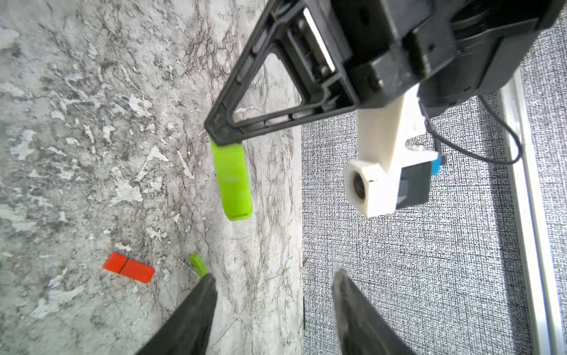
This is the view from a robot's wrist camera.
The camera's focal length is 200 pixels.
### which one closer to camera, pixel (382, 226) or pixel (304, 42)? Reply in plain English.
The closer one is pixel (304, 42).

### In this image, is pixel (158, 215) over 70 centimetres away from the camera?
no

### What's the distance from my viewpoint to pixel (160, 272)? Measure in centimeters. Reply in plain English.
27.5 centimetres from the camera.

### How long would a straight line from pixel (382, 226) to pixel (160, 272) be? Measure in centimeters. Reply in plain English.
Roughly 53.8 centimetres in a straight line.

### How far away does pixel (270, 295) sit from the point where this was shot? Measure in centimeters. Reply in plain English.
47.3 centimetres or so.

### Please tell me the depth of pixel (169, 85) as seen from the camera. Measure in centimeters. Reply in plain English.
I'd estimate 30.6 centimetres.

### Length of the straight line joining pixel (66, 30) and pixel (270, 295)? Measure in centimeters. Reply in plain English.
Around 53.5 centimetres, point to point.

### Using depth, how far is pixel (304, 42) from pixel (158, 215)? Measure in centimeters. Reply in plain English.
My estimate is 28.1 centimetres.

